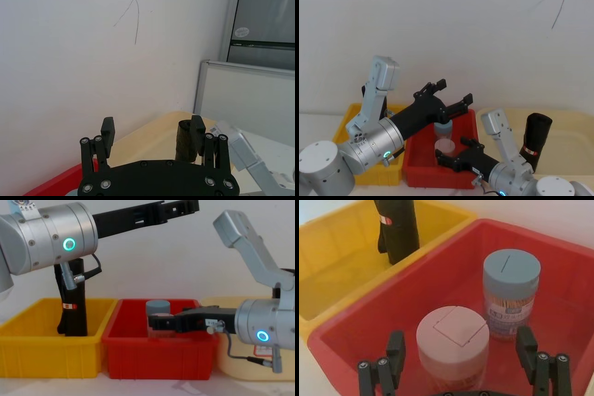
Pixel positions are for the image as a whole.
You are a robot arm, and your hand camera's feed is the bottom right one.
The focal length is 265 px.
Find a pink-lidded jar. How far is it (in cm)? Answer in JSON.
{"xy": [453, 330], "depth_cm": 17.6}
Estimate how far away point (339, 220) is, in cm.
37.2
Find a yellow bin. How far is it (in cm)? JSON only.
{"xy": [314, 260], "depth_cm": 36.5}
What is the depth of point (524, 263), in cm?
22.8
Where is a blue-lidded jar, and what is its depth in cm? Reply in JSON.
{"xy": [511, 270], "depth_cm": 22.4}
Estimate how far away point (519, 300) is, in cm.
22.6
